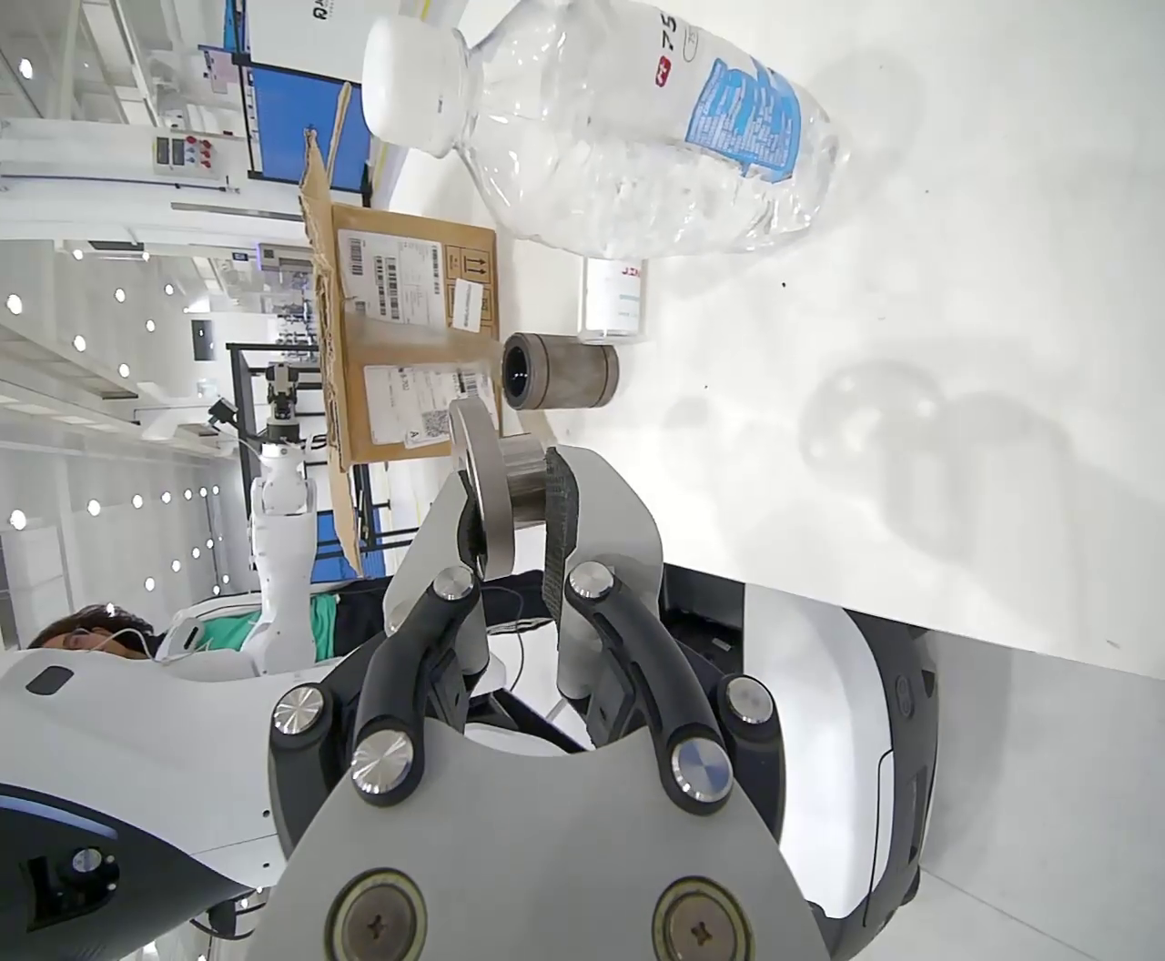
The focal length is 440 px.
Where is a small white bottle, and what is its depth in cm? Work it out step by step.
Location: (612, 285)
Opposite edges: (579, 299), (641, 303)
Span in pixels = √((641 − 579)² + (303 − 299)²) = 62 px
True span ≈ 3.9 cm
Depth = focal length × true span / span in pixels = 440 × 3.9 / 62 = 27.7 cm
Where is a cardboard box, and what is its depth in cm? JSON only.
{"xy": [366, 288], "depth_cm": 41.2}
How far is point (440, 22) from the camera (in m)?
2.342
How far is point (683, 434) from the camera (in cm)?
26.3
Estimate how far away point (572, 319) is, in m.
0.366
